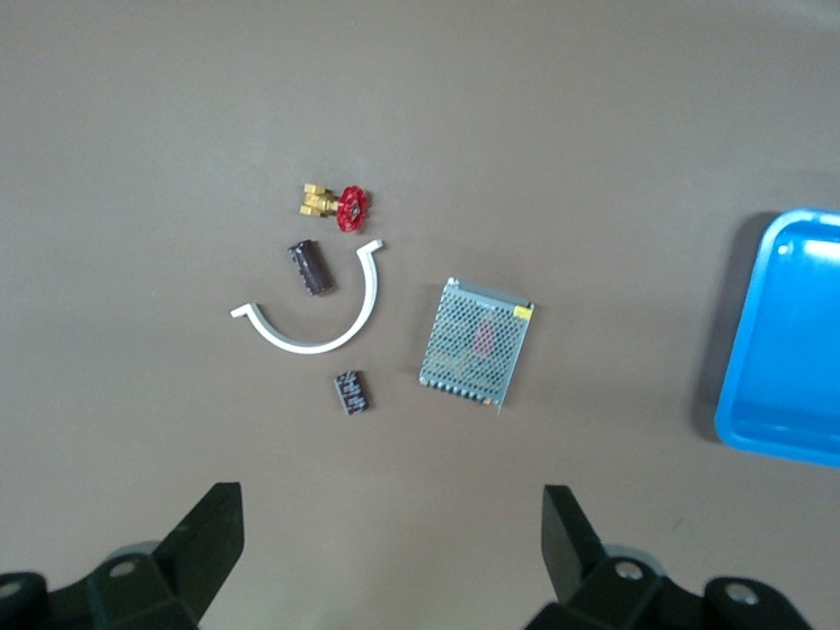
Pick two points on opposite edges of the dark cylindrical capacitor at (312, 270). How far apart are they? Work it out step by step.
Actual size: about 6.3 cm
Opposite edges: (300, 243), (323, 293)
Size in pixels = sqrt((323 - 300)^2 + (293 - 243)^2) = 55 px
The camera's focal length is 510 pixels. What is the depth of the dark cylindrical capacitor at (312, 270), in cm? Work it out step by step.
Distance from the camera = focal length * actual size / size in pixels = 510 * 6.3 / 55 = 58.4 cm
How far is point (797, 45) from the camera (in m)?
0.515
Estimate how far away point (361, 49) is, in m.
0.563
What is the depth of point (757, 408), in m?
0.576
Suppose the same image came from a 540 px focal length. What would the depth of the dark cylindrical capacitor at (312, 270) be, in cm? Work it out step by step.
Distance from the camera = focal length * actual size / size in pixels = 540 * 6.3 / 55 = 61.9 cm
